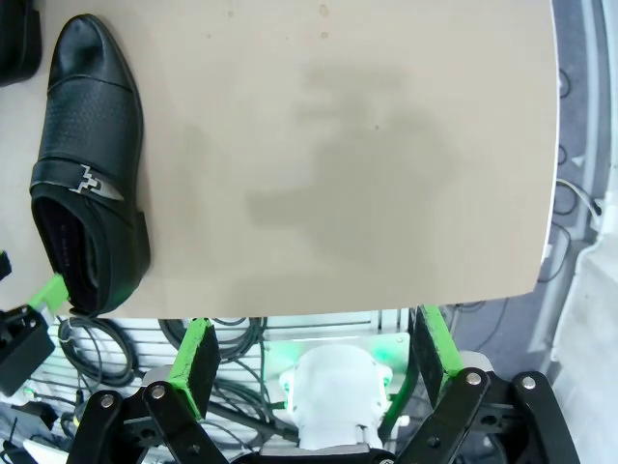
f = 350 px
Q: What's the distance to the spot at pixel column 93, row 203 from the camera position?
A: Around 23.8cm.
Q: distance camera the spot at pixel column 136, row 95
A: It's roughly 26.7cm from the lens.
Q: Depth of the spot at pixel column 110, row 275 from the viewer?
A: I'd say 25.9cm.
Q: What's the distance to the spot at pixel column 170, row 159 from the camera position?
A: Somewhere near 29.6cm.
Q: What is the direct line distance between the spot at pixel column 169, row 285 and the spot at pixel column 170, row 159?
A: approx 13.4cm
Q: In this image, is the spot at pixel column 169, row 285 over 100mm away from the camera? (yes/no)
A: Yes.
